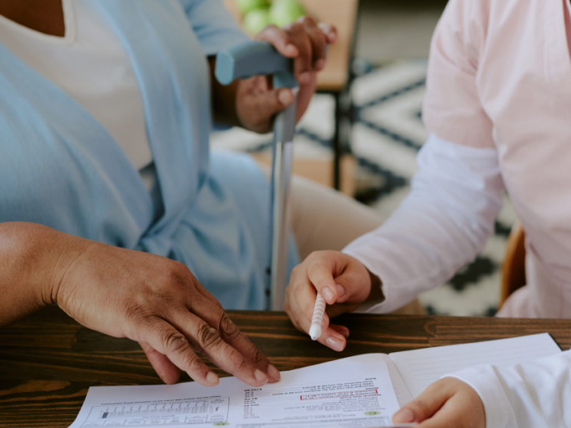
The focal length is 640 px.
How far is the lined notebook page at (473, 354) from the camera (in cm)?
66.3
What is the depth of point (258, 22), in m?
2.05
